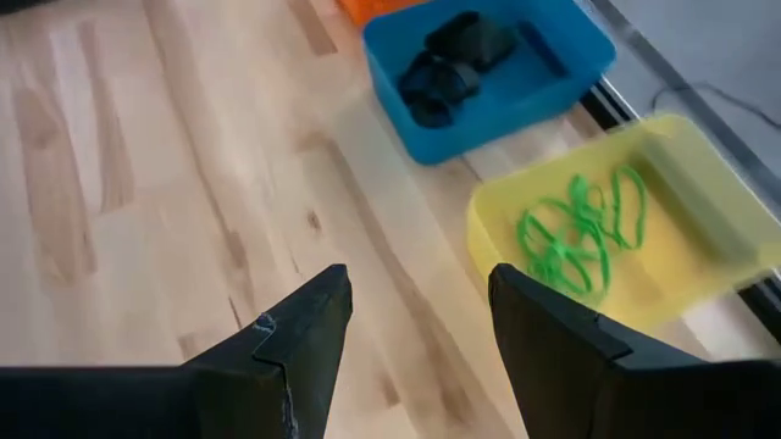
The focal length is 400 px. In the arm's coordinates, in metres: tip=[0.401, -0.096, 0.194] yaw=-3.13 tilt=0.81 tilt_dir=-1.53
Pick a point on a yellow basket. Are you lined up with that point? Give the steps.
Yellow basket: pixel (712, 248)
Where the gripper would land if lowered vertically: (410, 360)
Error right in the image ≈ 0.235 m
Error up in the image ≈ 0.079 m
Image right, in the arm's axes = (cos(yaw), sin(yaw)) = (cos(-3.13), sin(-3.13)) = (-1.000, -0.012)
Image up, in the arm's axes = (-sin(yaw), cos(yaw)) = (0.012, -1.000)
Move = error right · image right + error up · image up = 0.235 · (-1.000, -0.012) + 0.079 · (0.012, -1.000) = (-0.234, -0.082) m
Goal = tip + move = (0.401, -0.096) + (-0.234, -0.082) = (0.167, -0.178) m
Length of the move = √((-0.234)² + (-0.082)²) = 0.248 m
Lined up (within 0.02 m)? 0.248 ≥ 0.02, so no
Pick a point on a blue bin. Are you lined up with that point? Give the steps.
Blue bin: pixel (559, 50)
Where the gripper would land if lowered vertically: (410, 360)
Error right in the image ≈ 0.145 m
Error up in the image ≈ 0.269 m
Image right, in the arm's axes = (cos(yaw), sin(yaw)) = (cos(-3.13), sin(-3.13)) = (-1.000, -0.012)
Image up, in the arm's axes = (-sin(yaw), cos(yaw)) = (0.012, -1.000)
Move = error right · image right + error up · image up = 0.145 · (-1.000, -0.012) + 0.269 · (0.012, -1.000) = (-0.142, -0.271) m
Goal = tip + move = (0.401, -0.096) + (-0.142, -0.271) = (0.259, -0.367) m
Length of the move = √((-0.142)² + (-0.271)²) = 0.306 m
Lined up (within 0.02 m)? 0.306 ≥ 0.02, so no
